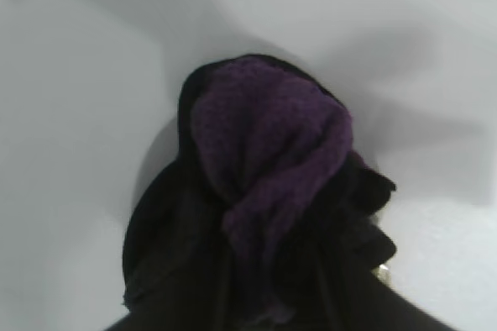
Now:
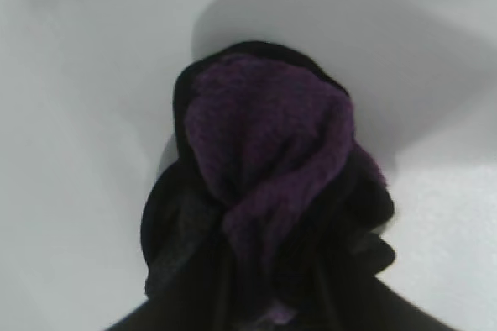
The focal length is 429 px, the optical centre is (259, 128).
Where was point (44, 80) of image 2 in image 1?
out of view
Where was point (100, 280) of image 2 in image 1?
out of view
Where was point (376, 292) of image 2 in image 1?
on the gripper
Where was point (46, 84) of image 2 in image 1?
out of view
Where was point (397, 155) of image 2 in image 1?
hidden
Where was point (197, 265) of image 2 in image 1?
on the gripper
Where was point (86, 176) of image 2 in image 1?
out of view
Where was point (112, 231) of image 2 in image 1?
out of view
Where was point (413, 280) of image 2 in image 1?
out of view
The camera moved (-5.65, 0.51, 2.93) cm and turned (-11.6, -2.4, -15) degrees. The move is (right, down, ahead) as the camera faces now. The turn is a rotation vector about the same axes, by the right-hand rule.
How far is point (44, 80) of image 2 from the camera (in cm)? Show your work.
Same point in image 1: out of view, so can't triangulate
Depth ≈ 13.6 cm
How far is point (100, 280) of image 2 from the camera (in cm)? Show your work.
Same point in image 1: out of view, so can't triangulate
Depth ≈ 15.8 cm
